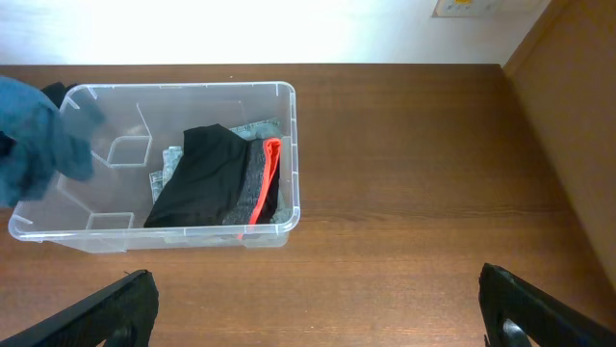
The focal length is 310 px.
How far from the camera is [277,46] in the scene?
2.423ft

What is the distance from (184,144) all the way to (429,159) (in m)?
0.49

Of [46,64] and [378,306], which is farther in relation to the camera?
[46,64]

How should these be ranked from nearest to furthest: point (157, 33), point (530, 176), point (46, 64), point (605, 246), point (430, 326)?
point (430, 326) → point (605, 246) → point (530, 176) → point (157, 33) → point (46, 64)

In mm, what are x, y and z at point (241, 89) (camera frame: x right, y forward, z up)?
(-114, 558, 148)

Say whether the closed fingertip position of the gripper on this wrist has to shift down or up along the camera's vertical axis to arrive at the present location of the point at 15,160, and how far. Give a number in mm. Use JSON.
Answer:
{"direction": "up", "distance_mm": 48}

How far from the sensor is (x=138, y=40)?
27.94 inches

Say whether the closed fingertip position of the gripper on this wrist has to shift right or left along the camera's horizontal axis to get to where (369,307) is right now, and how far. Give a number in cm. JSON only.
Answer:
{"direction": "right", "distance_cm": 10.3}

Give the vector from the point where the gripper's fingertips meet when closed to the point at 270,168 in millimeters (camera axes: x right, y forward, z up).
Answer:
(-55, 410, 42)

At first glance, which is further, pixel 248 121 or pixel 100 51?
pixel 100 51

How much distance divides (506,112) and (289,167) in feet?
1.84

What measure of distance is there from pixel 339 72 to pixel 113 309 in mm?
763

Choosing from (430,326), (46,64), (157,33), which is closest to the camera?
(430,326)

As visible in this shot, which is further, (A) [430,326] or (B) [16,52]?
(B) [16,52]

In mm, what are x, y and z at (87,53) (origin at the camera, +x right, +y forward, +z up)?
(-518, 735, 282)

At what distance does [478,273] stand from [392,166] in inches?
9.62

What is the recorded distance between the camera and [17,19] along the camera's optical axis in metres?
0.66

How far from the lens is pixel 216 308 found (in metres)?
0.49

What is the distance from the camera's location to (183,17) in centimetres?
66.8

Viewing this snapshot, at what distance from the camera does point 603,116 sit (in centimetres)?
56.0

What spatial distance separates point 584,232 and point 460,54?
471 millimetres

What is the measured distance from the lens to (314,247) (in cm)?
54.6

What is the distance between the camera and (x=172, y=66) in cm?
76.5

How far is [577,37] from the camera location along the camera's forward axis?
0.61m

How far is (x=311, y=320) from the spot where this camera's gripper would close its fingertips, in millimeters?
438

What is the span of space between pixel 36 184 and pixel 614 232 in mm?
869

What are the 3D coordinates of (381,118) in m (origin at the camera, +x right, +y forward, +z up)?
(0.171, 0.699, 0.121)
